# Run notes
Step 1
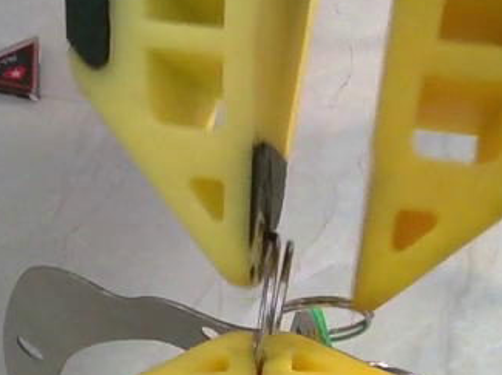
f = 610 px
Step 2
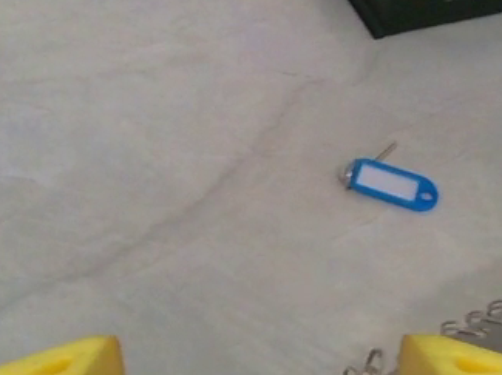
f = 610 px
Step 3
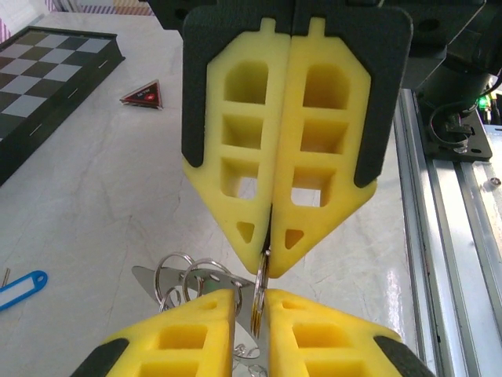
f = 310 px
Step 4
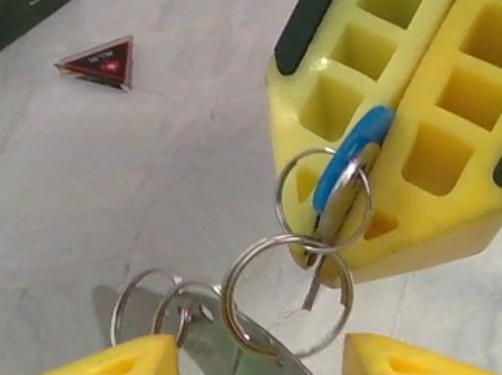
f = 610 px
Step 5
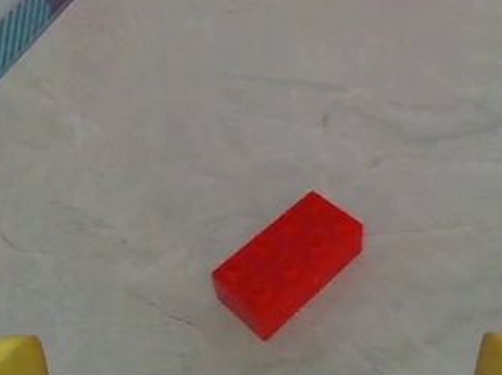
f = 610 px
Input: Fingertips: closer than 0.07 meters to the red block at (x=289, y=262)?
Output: no
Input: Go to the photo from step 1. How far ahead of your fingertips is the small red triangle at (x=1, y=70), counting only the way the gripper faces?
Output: 0.331 meters
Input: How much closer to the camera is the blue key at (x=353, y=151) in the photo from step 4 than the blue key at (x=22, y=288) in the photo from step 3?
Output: 0.175 meters
